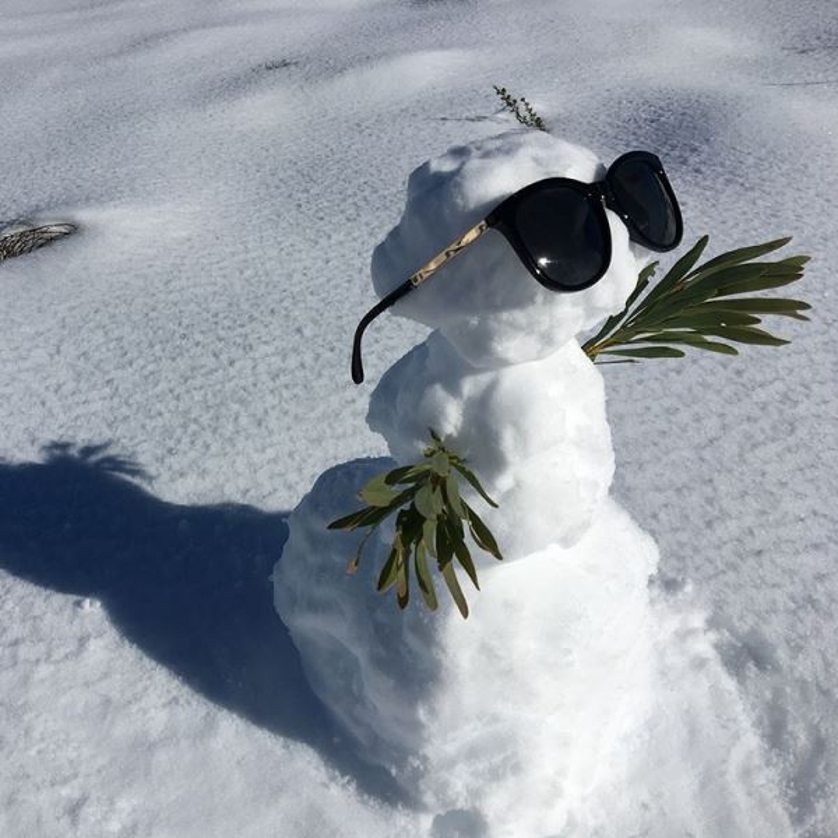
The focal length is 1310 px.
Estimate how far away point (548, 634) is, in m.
0.754
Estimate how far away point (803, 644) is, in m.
0.867
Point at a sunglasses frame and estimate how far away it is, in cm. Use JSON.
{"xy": [514, 238], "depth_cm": 61.0}
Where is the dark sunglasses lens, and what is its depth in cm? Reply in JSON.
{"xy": [563, 235], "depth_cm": 61.5}
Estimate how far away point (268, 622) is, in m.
0.888
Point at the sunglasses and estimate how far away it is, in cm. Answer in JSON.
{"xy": [564, 229], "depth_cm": 61.5}
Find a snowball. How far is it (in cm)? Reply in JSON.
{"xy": [492, 264], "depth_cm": 62.8}
